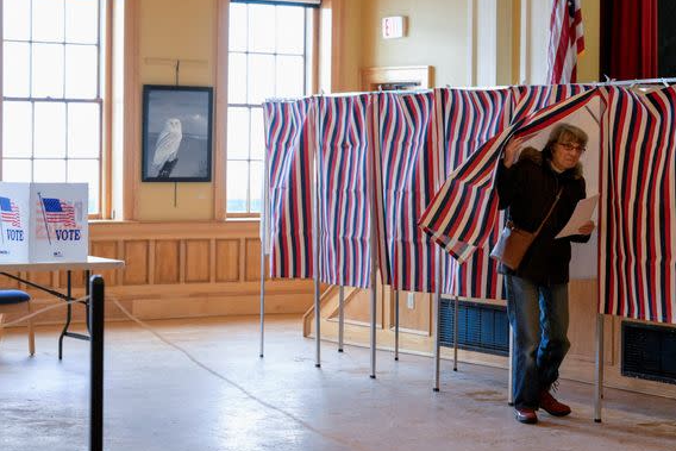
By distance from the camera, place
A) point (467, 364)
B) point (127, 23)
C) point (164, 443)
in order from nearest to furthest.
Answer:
point (164, 443)
point (467, 364)
point (127, 23)

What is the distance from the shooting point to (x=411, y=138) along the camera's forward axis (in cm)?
717

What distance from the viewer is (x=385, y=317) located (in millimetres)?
8636

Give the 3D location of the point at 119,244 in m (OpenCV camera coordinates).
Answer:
(-1.85, 0.16, 10.24)

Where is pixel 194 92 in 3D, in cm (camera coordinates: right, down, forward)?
(-124, -115, 1045)

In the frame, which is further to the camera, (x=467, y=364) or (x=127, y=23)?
(x=127, y=23)

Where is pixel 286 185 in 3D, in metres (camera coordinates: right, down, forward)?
(-0.34, -0.26, 7.89)

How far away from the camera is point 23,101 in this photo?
32.7 ft

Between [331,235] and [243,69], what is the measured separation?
3.62 m

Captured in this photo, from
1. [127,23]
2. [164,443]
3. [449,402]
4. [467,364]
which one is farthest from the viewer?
[127,23]

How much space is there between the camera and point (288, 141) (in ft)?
26.1

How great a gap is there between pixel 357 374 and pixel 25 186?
2337 millimetres

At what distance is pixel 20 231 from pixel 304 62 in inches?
179

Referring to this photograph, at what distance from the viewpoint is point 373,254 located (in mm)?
7370

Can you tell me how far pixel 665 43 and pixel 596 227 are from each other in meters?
3.54

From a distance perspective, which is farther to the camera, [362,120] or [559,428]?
[362,120]

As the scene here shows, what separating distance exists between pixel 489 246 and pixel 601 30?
3.31 meters

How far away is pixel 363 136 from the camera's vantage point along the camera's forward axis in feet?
24.3

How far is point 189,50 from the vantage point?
34.2 ft

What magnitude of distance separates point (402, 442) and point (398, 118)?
7.24 ft

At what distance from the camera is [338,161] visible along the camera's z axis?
7590 mm

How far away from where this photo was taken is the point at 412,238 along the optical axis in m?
7.19

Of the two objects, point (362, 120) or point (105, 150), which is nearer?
point (362, 120)
